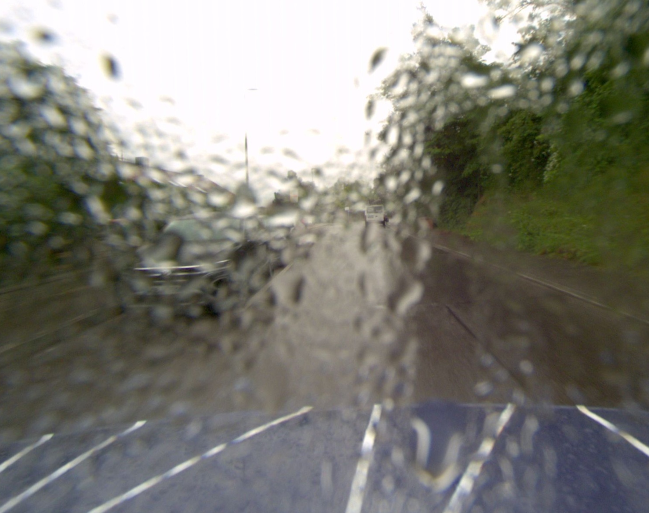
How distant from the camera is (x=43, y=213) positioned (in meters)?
7.33

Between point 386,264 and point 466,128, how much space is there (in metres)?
9.47

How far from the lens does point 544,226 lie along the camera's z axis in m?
9.94

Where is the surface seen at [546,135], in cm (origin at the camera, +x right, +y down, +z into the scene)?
(683, -365, 1088)

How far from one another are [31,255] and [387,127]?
18.7 meters

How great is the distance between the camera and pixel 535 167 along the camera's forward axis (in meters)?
11.0

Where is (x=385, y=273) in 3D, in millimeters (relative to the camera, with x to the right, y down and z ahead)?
(1642, 417, 9995)

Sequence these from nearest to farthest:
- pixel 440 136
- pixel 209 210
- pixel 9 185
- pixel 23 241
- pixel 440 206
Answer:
pixel 9 185 → pixel 23 241 → pixel 209 210 → pixel 440 136 → pixel 440 206

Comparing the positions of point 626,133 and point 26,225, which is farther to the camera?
point 626,133

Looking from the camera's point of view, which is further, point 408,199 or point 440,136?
point 408,199

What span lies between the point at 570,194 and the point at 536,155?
164 cm

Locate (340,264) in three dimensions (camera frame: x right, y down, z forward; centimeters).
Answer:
(60, 22, 1214)

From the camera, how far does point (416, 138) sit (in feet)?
66.8

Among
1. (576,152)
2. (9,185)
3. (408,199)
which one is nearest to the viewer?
(9,185)

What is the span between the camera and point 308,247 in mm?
17386

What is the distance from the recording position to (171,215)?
11.8 meters

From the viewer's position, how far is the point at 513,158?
455 inches

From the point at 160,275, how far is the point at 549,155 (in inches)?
405

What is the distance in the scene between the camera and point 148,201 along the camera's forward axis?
10716 millimetres

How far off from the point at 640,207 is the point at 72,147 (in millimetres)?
10565

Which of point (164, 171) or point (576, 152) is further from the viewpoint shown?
point (164, 171)

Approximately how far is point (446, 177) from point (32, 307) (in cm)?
1942

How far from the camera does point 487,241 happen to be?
1383cm
